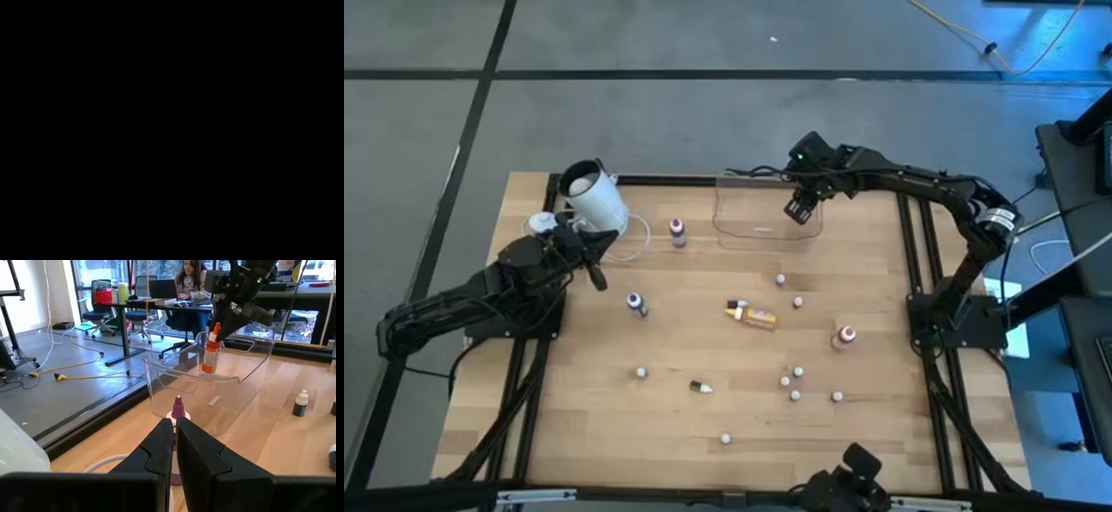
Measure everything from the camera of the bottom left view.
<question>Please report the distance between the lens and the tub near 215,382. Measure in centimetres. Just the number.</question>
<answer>32.1</answer>
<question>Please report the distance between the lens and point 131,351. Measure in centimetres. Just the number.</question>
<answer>331.2</answer>
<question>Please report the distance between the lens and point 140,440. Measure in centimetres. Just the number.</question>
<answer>36.3</answer>
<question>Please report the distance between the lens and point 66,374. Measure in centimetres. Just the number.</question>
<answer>262.7</answer>
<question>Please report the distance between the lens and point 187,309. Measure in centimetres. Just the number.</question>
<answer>191.3</answer>
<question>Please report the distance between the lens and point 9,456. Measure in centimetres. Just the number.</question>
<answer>12.8</answer>
